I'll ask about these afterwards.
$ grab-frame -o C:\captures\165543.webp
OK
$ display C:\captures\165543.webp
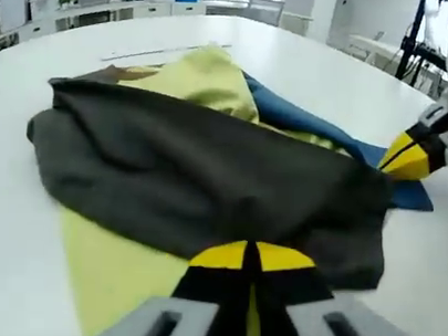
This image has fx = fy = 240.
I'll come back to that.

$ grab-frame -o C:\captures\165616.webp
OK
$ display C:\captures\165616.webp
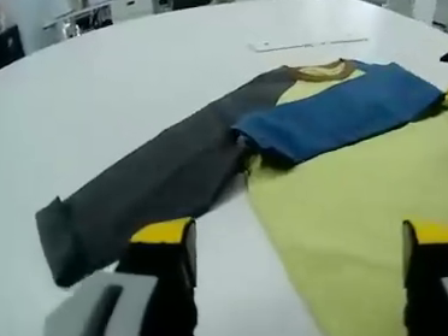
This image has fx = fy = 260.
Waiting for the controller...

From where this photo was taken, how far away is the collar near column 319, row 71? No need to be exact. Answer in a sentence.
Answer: Seen from the camera, the collar near column 319, row 71 lies at a depth of 368 millimetres.
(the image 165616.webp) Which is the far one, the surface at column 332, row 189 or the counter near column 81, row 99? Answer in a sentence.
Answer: Seen from the camera, of the surface at column 332, row 189 and the counter near column 81, row 99 the further one is the counter near column 81, row 99.
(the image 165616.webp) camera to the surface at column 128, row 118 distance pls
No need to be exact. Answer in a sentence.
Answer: Relative to the camera, the surface at column 128, row 118 sits at a depth of 353 millimetres.
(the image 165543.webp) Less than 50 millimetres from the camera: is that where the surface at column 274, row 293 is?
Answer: No
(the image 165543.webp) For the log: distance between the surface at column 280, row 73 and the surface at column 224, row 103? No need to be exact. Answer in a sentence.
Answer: The distance separating the surface at column 280, row 73 and the surface at column 224, row 103 is roughly 238 millimetres.
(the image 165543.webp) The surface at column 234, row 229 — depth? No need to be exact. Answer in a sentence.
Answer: The depth of the surface at column 234, row 229 is 125 millimetres.
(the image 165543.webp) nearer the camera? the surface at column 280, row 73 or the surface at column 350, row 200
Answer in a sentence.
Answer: The nearer to the camera, of the surface at column 280, row 73 and the surface at column 350, row 200, is the surface at column 350, row 200.
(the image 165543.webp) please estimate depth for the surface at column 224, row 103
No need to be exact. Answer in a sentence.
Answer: The estimated depth of the surface at column 224, row 103 from the camera is 178 millimetres.
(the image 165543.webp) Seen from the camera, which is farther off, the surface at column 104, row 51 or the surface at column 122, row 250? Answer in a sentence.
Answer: Comparing how far the surface at column 104, row 51 and the surface at column 122, row 250 are from the camera, the farther is the surface at column 104, row 51.
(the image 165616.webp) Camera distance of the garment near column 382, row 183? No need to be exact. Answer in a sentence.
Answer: The camera is separated from the garment near column 382, row 183 by 209 millimetres.
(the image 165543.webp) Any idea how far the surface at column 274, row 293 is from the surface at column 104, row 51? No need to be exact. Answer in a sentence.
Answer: A string stretched from the surface at column 274, row 293 to the surface at column 104, row 51 would measure 520 millimetres.
